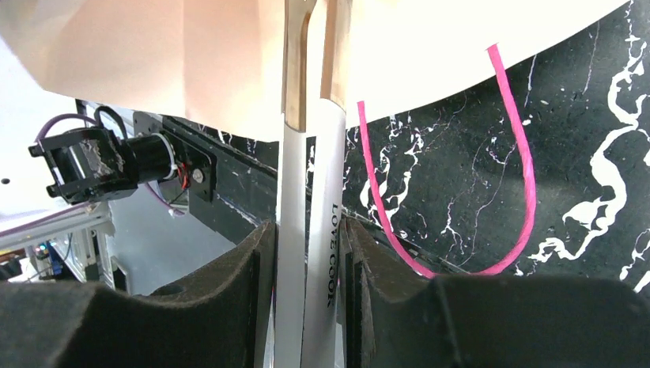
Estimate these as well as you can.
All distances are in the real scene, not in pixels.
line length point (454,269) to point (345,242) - 19 cm
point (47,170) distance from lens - 37 cm
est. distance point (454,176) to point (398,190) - 5 cm
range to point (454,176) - 25 cm
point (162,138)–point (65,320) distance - 48 cm
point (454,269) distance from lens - 27 cm
